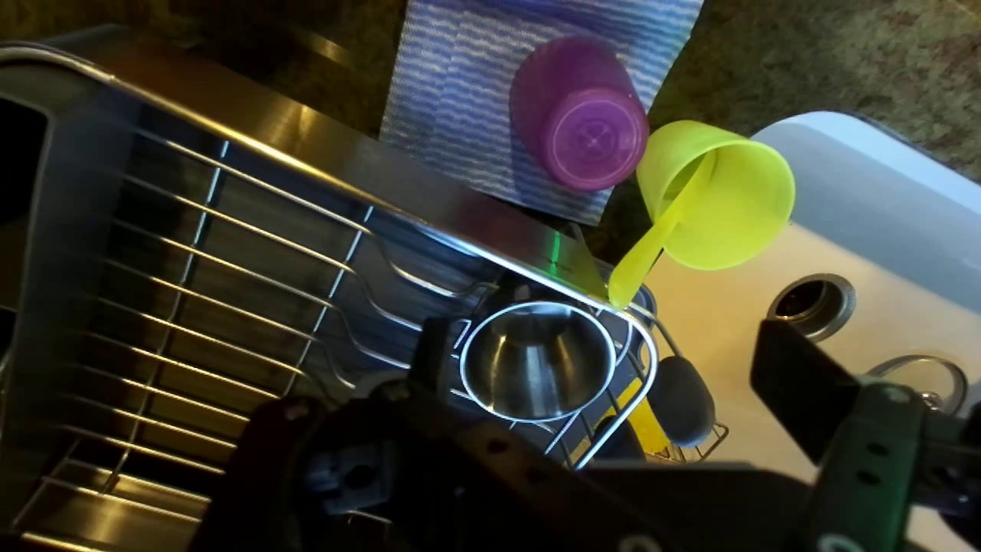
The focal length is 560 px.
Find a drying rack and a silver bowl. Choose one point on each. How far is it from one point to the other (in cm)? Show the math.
Drying rack: pixel (321, 146), depth ≈ 27.1 cm
Silver bowl: pixel (537, 368), depth ≈ 35.3 cm
Difference across the image ≈ 16.3 cm
Depth difference = 35.3 - 27.1 = 8.2 cm
Total distance = √(difference across the image² + depth difference²) = √(16.3² + 8.2²) = 18.2 cm
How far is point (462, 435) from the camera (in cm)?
9.4
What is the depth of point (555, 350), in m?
0.356
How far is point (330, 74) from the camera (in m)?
0.343
